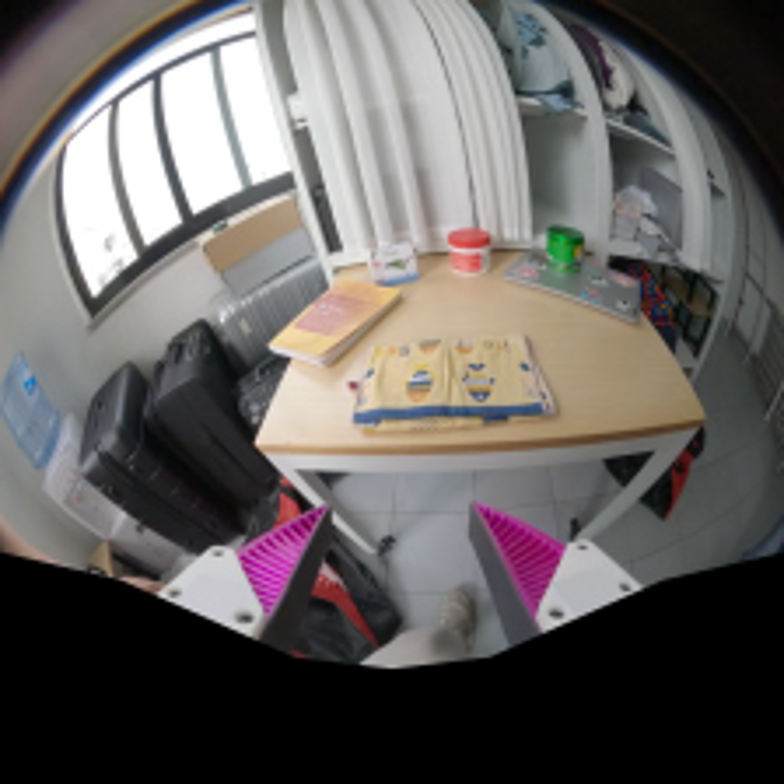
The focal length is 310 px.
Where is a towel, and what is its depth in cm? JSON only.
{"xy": [463, 383], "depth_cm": 41.0}
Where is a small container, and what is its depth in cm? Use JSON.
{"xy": [470, 250], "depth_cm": 59.5}
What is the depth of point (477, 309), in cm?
54.1
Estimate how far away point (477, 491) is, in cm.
103.3
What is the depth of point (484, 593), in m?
0.769
